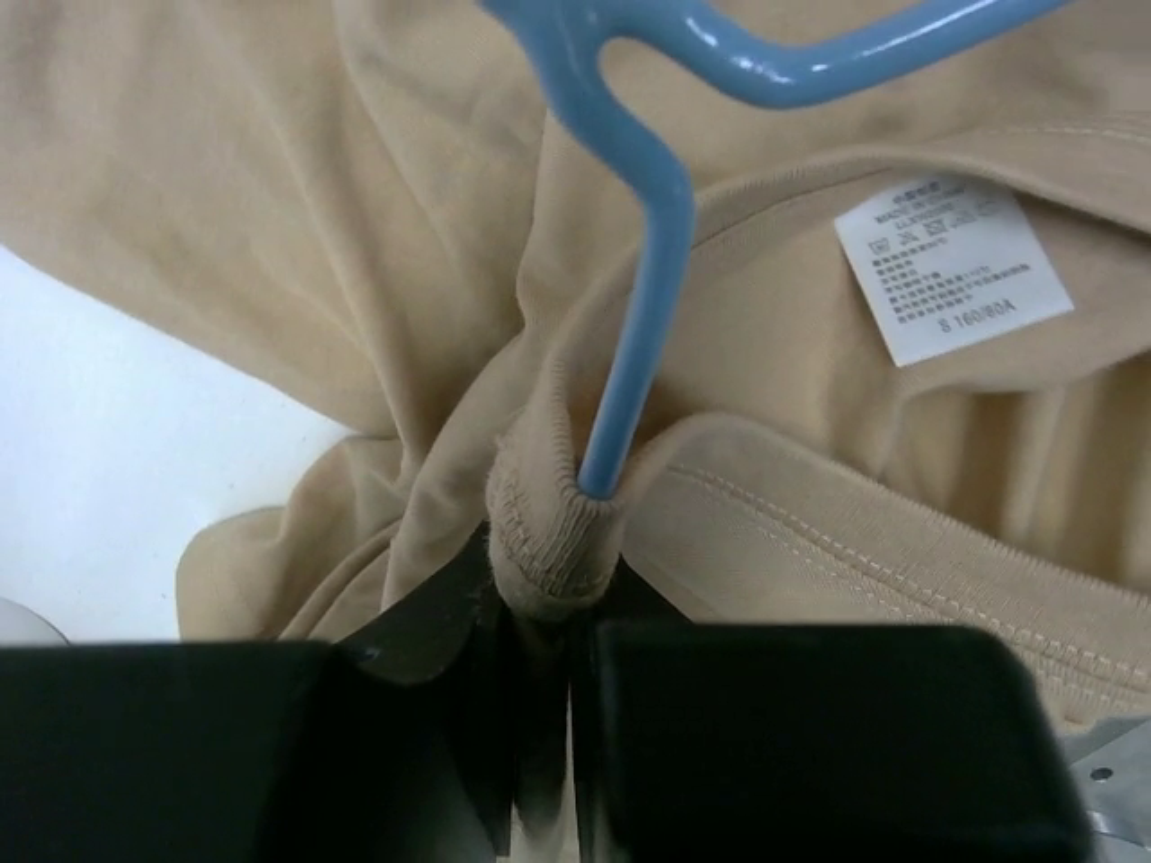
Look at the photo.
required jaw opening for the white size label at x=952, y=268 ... 4.3 centimeters
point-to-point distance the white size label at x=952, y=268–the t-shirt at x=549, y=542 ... 13.2 centimeters
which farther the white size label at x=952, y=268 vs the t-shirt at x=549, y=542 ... the white size label
